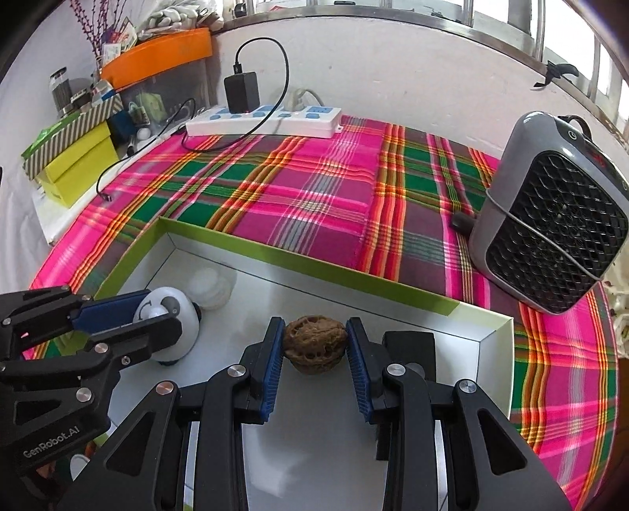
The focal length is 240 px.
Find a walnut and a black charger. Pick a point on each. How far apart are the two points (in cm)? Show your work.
Walnut: pixel (315, 341), depth ≈ 10.1 cm
Black charger: pixel (241, 85), depth ≈ 27.2 cm
Difference across the image ≈ 31.1 cm
Depth difference = 27.2 - 10.1 = 17.1 cm
Total distance = √(difference across the image² + depth difference²) = √(31.1² + 17.1²) = 35.5 cm
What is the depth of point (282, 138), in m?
0.29
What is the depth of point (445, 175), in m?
0.24
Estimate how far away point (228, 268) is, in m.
0.16
